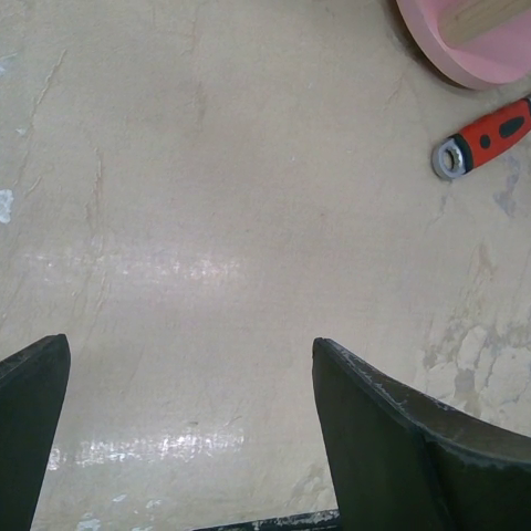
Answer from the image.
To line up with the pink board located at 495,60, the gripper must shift right.
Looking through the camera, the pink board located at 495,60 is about 0.386 meters away.
